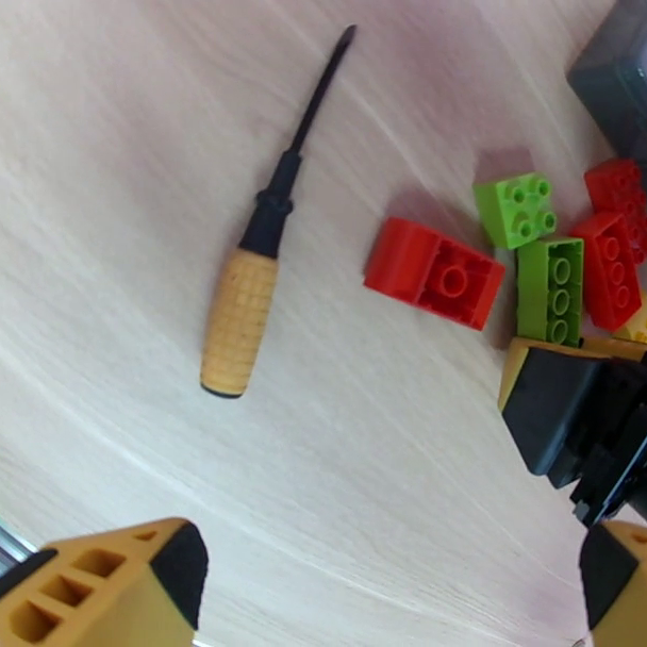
> How far forward along the gripper's pointing direction does the wooden-handled screwdriver sit relative to the gripper's fingertips? No need to be exact. Don't use digits.
nine centimetres
> Lateral offset, tool tip to the lime long brick at <550, 264>? No need to be exact. Don't use digits.
right: eight centimetres
> how much left or right till im lined up with the wooden-handled screwdriver
No need to be exact. Don't use digits.
left: five centimetres
> How far must the end effector move forward until its tips are level with the lime long brick at <550, 264>? No need to be exact. Don't use digits.
fifteen centimetres
